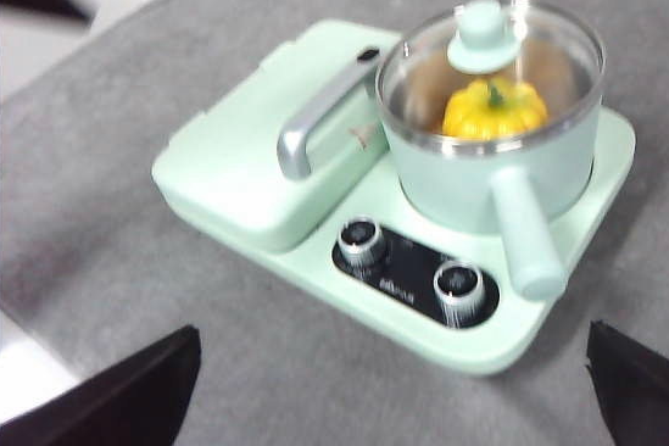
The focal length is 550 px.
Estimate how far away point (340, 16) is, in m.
0.769
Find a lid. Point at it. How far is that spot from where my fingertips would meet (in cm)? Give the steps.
Where the fingertips would meet: at (398, 342), depth ≈ 12.3 cm
Lid: at (499, 56), depth ≈ 35.7 cm
Forward = object depth − fingertip depth = 35.7 − 12.3 = 23.4 cm
Right of the fingertips ≈ 6.7 cm
Down from the fingertips ≈ -12.9 cm
Total distance = √(forward² + right² + down²) = √(23.4² + 6.7² + (-12.9)²) = 27.5 cm
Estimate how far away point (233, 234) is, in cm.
44.2
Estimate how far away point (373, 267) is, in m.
0.400
